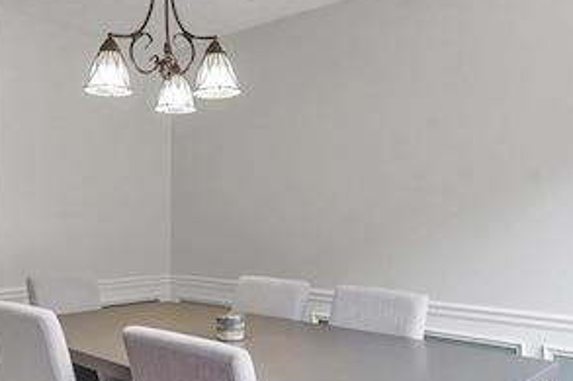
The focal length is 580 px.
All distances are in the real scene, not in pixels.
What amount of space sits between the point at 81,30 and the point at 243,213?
164 cm

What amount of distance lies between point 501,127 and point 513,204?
0.37 metres

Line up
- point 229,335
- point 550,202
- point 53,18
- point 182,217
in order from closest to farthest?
point 229,335, point 550,202, point 53,18, point 182,217

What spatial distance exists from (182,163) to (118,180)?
530mm

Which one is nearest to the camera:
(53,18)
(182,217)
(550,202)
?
(550,202)

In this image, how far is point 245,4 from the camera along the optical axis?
3541mm

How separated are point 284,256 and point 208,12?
5.23 feet

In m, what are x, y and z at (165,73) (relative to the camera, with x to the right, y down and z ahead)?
(-0.44, -0.41, 2.05)

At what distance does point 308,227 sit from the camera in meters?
3.64

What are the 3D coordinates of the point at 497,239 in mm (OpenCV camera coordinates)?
(972, 241, 3026)

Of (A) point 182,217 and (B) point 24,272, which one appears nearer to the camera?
(B) point 24,272

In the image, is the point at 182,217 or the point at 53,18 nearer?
the point at 53,18

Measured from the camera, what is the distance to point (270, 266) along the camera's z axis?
379cm

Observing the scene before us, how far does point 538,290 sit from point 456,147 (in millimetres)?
773

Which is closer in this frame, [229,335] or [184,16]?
[229,335]

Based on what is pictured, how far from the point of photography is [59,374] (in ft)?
5.88

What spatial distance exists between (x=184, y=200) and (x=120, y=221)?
52cm

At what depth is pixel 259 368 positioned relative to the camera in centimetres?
186

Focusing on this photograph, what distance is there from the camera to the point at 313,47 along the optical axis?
3.66 meters

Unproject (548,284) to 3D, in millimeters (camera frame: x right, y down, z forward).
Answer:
(1144, 431, 2891)

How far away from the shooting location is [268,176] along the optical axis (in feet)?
12.6

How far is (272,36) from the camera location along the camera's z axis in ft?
12.6

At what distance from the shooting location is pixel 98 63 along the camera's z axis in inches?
77.4
